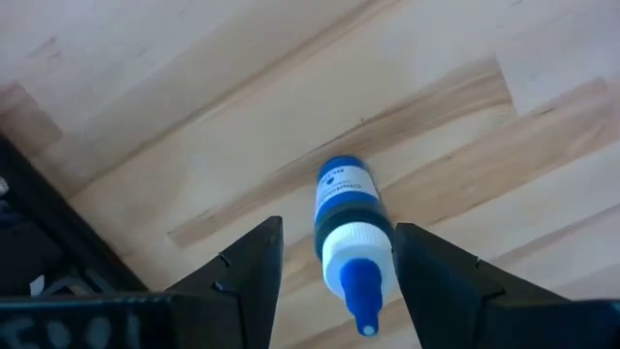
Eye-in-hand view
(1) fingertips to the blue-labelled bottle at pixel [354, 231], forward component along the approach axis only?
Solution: ~1.0cm
